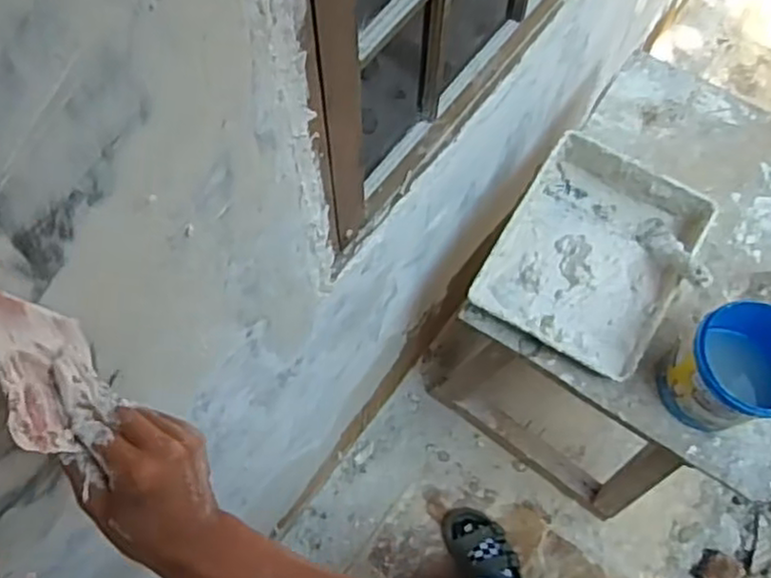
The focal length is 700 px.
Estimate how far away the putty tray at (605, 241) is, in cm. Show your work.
Edges: (651, 172), (553, 350)
Real size ≈ 33.6 cm
Apparent size = √((651 − 553)² + (350 − 172)²) = 203 px
Distance from the camera = focal length × real size / apparent size = 700 × 33.6 / 203 = 115.9 cm
